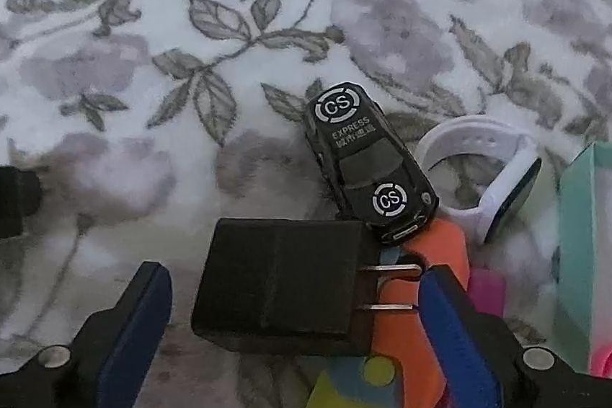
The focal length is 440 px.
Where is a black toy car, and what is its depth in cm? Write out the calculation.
Position in the image: (372, 174)
Opposite edges: (330, 188), (402, 142)
Apparent span = √((402 − 330)² + (188 − 142)²) = 85 px
Real span ≈ 3.0 cm
Distance from the camera = focal length × real span / apparent span = 440 × 3.0 / 85 = 15.5 cm
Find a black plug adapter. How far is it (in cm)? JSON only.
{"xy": [275, 285], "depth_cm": 12.4}
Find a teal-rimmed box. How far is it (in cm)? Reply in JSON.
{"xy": [577, 242], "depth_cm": 14.9}
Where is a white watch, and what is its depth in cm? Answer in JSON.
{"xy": [484, 170], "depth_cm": 18.6}
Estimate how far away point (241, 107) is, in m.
0.202
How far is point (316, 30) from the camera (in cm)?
22.9
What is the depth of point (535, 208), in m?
0.176
